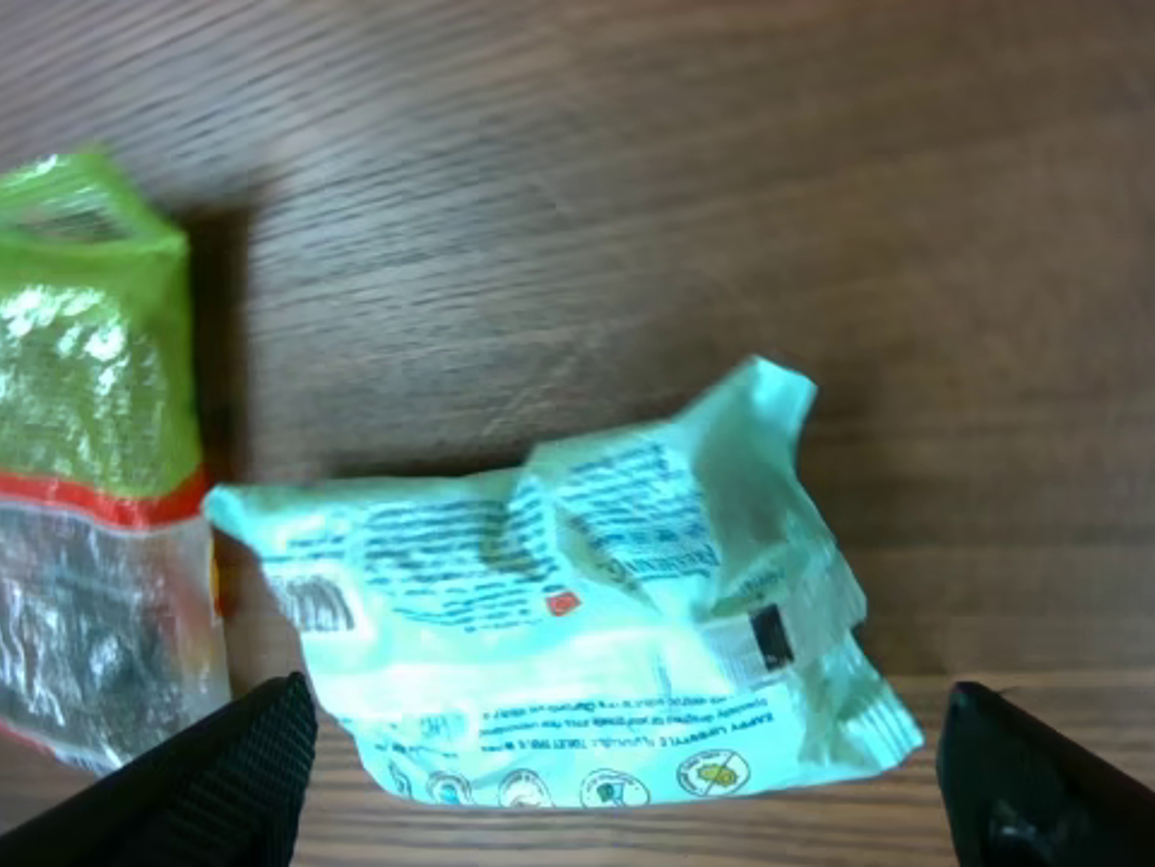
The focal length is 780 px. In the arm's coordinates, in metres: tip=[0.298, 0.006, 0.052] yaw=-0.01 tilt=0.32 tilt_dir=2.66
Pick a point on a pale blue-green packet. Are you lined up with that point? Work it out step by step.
Pale blue-green packet: pixel (576, 615)
Spot straight below the gripper: (686, 588)
Offset right in the image ≈ -0.019 m
Offset up in the image ≈ -0.008 m
Image right, in the arm's axes = (cos(yaw), sin(yaw)) = (cos(-0.01), sin(-0.01)) = (1.000, -0.010)
Image up, in the arm's axes = (-sin(yaw), cos(yaw)) = (0.010, 1.000)
Move = offset right × image right + offset up × image up = -0.019 × (1.000, -0.010) + (-0.008) × (0.010, 1.000) = (-0.019, -0.008) m
Goal = tip + move = (0.298, 0.006) + (-0.019, -0.008) = (0.279, -0.002) m
Distance to move = √((-0.019)² + (-0.008)²) = 0.021 m
Lined up (within 0.02 m)? 0.021 ≥ 0.02, so no
